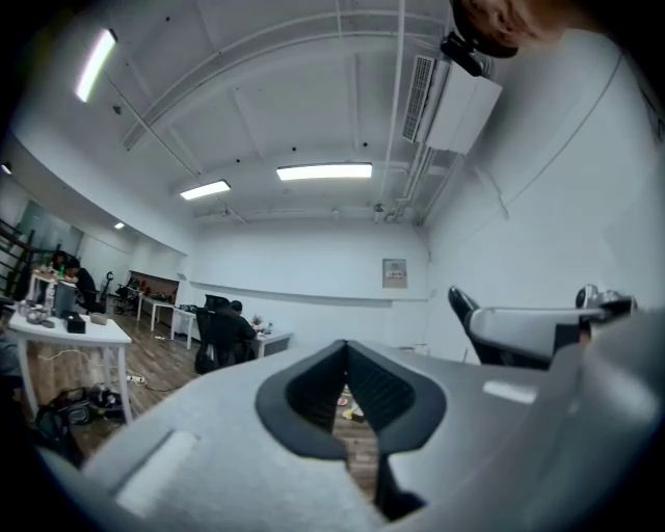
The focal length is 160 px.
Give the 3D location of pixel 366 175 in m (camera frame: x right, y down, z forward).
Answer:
(0.349, -1.076, 1.743)

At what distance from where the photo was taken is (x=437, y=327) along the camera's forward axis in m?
2.178

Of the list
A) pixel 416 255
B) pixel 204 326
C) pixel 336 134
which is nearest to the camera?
pixel 204 326

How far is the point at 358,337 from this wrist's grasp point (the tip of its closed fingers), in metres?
2.760

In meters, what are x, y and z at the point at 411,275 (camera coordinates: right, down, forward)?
(1.343, 0.220, 2.673)

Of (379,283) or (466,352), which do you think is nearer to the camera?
(466,352)

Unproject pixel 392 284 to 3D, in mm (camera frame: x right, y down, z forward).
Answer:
(970, 364, 2683)

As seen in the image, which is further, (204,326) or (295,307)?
(295,307)

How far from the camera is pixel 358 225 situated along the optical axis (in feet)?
10.083

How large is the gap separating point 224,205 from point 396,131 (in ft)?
11.632

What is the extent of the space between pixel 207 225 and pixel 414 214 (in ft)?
17.011

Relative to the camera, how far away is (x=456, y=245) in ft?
6.110

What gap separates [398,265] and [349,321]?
133.8cm

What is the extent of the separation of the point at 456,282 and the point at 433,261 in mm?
753

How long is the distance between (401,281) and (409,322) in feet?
2.439

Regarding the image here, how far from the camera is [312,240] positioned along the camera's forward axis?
309.0 cm

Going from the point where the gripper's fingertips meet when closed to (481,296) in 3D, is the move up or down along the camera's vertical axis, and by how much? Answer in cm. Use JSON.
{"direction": "down", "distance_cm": 30.6}

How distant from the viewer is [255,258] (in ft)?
10.270

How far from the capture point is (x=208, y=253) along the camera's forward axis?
3350 millimetres

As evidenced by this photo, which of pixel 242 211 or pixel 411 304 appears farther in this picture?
pixel 242 211

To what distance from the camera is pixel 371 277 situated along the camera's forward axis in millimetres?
2757

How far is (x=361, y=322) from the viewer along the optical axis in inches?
103.30

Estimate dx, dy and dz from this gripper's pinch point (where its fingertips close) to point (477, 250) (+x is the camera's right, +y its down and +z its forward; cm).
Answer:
(158.7, -19.9, 133.0)

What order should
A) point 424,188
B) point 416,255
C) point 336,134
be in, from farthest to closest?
point 416,255 > point 424,188 > point 336,134

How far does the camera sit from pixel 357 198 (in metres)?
2.867

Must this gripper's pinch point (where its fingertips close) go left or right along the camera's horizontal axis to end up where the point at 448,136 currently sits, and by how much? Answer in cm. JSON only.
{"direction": "right", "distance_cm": 109.4}

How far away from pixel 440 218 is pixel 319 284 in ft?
7.821
